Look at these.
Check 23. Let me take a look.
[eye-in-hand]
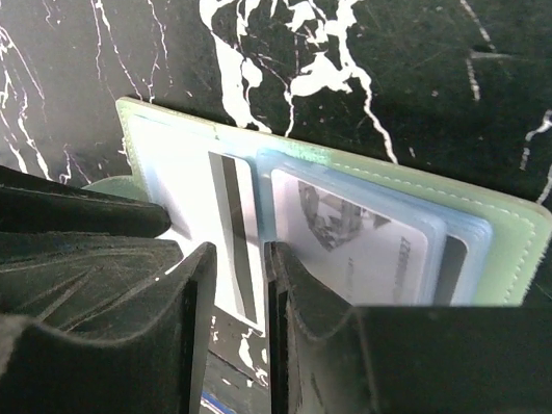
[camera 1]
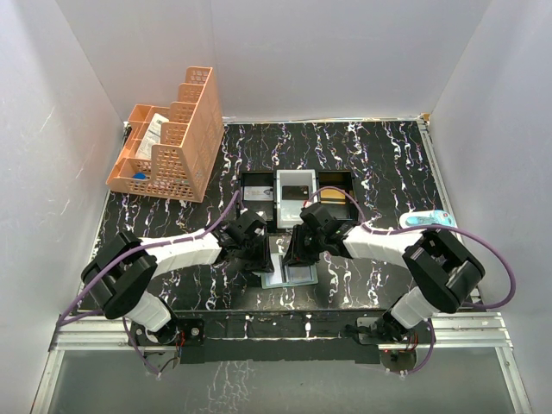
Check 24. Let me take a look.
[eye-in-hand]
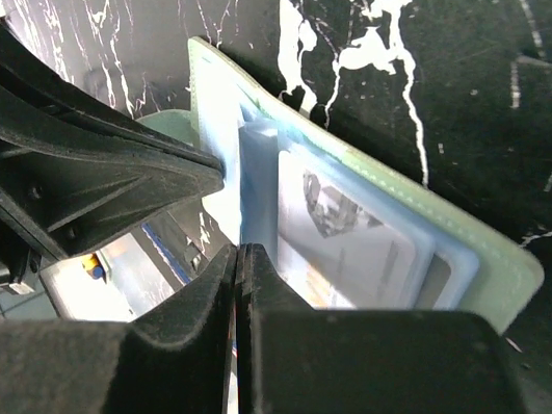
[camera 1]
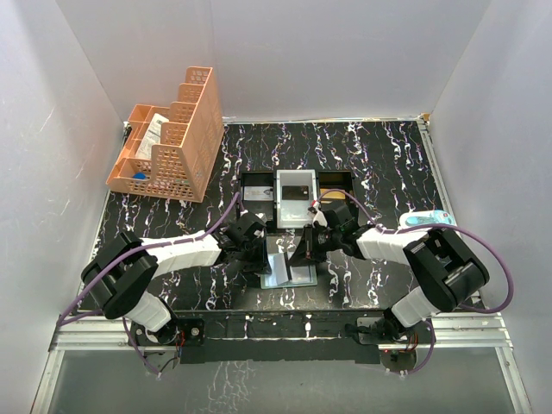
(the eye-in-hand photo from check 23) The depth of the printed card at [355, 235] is 12 centimetres.
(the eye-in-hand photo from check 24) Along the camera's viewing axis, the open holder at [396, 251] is 12 centimetres out.
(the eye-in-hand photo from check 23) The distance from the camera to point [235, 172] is 15 centimetres.
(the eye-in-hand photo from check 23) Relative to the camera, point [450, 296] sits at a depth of 12 centimetres.
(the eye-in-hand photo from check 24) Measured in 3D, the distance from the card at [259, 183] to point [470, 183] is 7 centimetres.
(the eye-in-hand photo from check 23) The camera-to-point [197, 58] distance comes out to 14 centimetres.
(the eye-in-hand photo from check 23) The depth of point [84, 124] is 20 centimetres.
